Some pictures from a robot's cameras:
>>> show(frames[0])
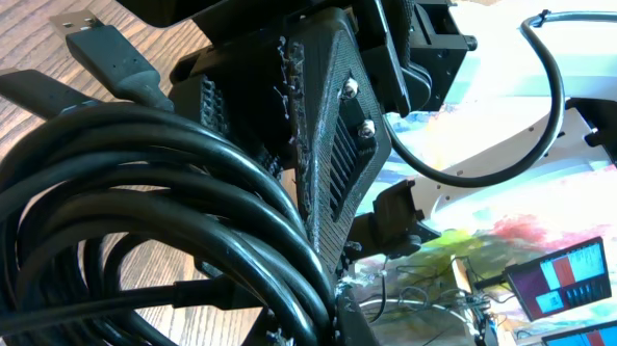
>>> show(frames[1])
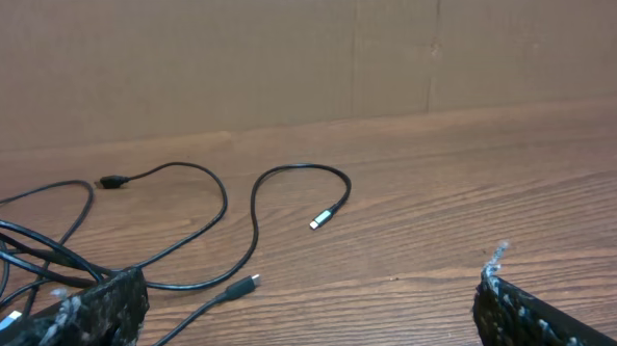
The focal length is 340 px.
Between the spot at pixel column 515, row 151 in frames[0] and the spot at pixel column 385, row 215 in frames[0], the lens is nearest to the spot at pixel column 515, row 151 in frames[0].
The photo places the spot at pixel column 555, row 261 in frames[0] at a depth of 166.9 cm.
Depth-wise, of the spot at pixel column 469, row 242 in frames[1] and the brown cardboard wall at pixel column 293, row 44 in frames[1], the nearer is the spot at pixel column 469, row 242 in frames[1].
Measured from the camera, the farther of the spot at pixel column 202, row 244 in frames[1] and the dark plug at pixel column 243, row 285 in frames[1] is the spot at pixel column 202, row 244 in frames[1].
